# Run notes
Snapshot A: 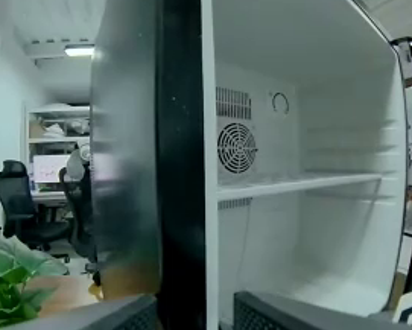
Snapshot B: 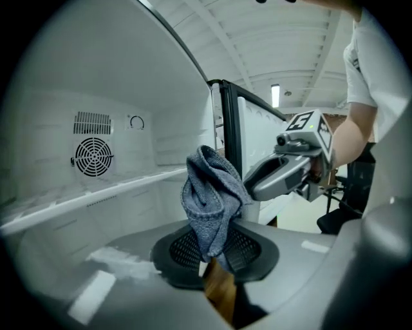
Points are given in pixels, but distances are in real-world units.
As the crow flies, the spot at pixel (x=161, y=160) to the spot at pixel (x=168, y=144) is 6 cm.
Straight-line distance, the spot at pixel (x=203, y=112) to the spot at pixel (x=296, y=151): 22 cm.
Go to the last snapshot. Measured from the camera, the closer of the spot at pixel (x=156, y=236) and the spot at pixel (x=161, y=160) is the spot at pixel (x=156, y=236).
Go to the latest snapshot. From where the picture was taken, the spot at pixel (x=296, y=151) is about 13 cm away.
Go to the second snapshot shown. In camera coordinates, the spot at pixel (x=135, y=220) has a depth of 22 cm.
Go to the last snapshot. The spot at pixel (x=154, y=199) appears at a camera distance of 29 cm.
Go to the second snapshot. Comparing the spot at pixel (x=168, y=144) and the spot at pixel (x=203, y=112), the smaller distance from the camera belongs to the spot at pixel (x=203, y=112).
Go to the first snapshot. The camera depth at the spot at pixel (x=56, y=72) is 325 cm.
